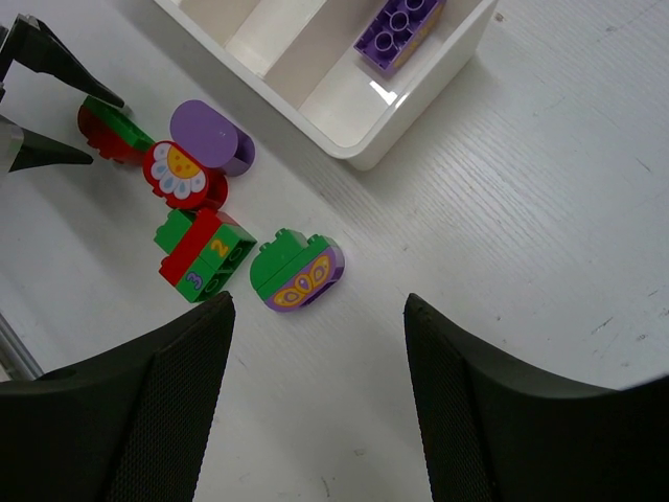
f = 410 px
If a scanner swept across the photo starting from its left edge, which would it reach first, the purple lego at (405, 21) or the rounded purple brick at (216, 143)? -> The rounded purple brick.
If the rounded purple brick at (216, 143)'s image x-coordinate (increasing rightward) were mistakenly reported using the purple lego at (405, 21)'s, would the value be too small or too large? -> Too large.
